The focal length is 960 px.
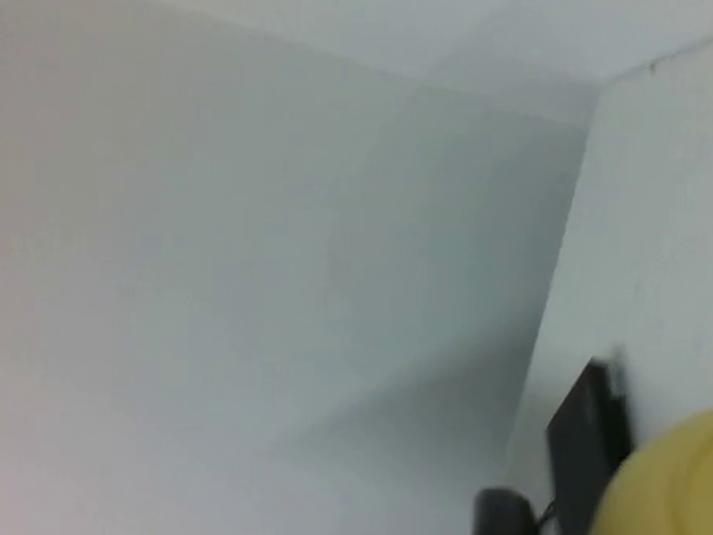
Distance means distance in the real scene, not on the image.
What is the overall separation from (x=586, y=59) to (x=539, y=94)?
13.8 centimetres

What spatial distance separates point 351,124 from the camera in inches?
43.42

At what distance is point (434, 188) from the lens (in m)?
1.134

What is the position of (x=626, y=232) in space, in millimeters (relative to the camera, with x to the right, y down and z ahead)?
(290, -38, 1021)

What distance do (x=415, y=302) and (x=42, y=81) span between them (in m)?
0.472

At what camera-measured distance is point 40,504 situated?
1.052m

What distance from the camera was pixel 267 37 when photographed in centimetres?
108.2

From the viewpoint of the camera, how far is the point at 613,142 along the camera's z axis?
112.0 cm

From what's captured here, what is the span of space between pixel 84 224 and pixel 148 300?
104 mm

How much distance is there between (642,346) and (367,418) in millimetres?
362

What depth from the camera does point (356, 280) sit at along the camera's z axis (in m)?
1.118

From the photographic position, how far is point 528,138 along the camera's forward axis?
1.159 m

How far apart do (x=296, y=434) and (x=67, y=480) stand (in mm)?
252

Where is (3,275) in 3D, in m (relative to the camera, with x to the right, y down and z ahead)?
(-0.369, 0.009, 1.033)

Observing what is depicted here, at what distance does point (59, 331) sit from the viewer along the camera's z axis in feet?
3.435

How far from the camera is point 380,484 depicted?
3.736ft

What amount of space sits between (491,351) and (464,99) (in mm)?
306

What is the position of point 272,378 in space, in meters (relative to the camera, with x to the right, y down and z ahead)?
(-0.096, 0.128, 1.102)
